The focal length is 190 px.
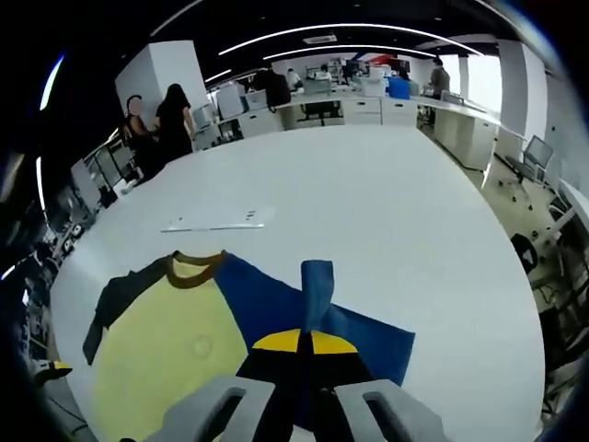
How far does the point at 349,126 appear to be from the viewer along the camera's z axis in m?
0.682

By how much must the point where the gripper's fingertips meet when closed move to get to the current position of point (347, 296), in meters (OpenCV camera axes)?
(0.041, 0.011, 0.087)

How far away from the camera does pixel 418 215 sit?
0.284 m

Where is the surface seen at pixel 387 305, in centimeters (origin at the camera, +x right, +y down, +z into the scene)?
(9.6, 7.4, 19.6)

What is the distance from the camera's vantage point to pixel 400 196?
0.324m

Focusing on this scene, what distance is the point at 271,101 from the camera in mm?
1719

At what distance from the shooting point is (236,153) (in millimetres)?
678

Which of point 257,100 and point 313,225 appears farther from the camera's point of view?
point 257,100

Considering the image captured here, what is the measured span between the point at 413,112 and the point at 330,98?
0.895m

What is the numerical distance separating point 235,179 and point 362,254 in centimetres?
40.7

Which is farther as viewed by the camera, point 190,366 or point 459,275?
point 459,275

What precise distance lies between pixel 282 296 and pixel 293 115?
2.817 meters

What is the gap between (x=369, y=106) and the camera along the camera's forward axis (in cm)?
156.1

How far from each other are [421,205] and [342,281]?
0.207 meters

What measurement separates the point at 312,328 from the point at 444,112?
10.818 ft

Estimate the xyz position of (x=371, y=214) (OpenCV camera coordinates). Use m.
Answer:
(0.113, -0.042, 0.304)

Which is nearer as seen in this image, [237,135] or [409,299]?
[409,299]

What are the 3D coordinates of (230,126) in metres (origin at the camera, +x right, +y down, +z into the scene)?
(-1.028, -1.621, 2.313)

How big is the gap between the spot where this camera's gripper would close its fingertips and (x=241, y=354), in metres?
0.117

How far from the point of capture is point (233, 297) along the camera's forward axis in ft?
0.771

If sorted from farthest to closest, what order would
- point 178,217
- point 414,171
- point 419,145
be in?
1. point 419,145
2. point 178,217
3. point 414,171

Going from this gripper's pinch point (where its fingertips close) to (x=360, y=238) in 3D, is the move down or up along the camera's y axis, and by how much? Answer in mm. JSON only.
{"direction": "up", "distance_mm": 58}

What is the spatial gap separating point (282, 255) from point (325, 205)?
12.4 centimetres

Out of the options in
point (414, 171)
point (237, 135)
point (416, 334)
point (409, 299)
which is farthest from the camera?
point (237, 135)

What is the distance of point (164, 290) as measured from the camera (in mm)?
261

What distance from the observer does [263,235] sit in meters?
0.313

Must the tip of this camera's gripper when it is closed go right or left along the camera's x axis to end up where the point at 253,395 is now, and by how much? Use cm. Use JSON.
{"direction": "left", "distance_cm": 2.8}
